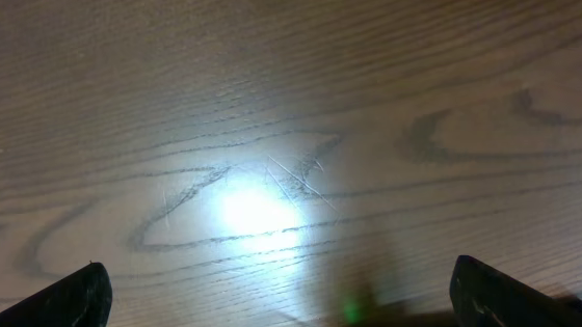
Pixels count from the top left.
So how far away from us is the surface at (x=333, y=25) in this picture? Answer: 22.0 cm
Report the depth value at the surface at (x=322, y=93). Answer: 23.5 cm
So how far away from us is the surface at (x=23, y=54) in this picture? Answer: 21.5 cm
